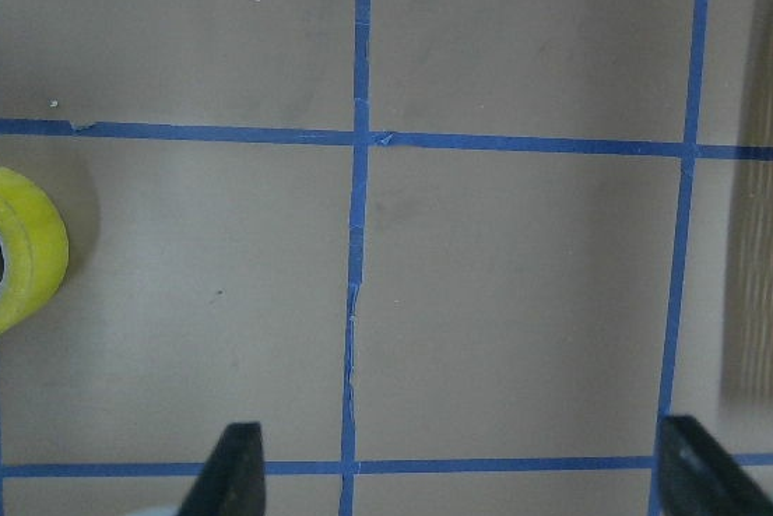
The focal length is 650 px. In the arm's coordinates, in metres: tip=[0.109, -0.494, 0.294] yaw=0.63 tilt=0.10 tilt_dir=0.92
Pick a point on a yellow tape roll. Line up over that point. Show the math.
Yellow tape roll: pixel (16, 209)
Going straight down, the gripper lands at: (388, 254)
Offset right in the image ≈ -0.225 m
Offset up in the image ≈ 0.041 m
Image right, in the arm's axes = (cos(yaw), sin(yaw)) = (cos(0.63), sin(0.63)) = (0.808, 0.589)
Image up, in the arm's axes = (-sin(yaw), cos(yaw)) = (-0.589, 0.808)
Move = offset right · image right + offset up · image up = -0.225 · (0.808, 0.589) + 0.041 · (-0.589, 0.808) = (-0.206, -0.099) m
Target = tip + move = (0.109, -0.494) + (-0.206, -0.099) = (-0.097, -0.593) m
Length of the move = √((-0.206)² + (-0.099)²) = 0.229 m
Lined up before moving (within 0.02 m)? 0.229 ≥ 0.02, so no
